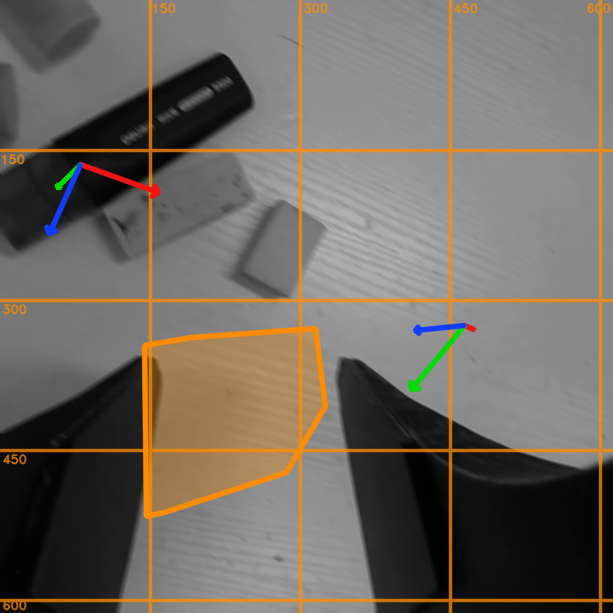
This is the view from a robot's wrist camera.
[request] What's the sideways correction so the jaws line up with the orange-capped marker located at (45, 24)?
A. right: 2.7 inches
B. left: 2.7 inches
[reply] B. left: 2.7 inches
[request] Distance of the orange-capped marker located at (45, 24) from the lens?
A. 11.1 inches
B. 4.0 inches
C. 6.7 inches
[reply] C. 6.7 inches
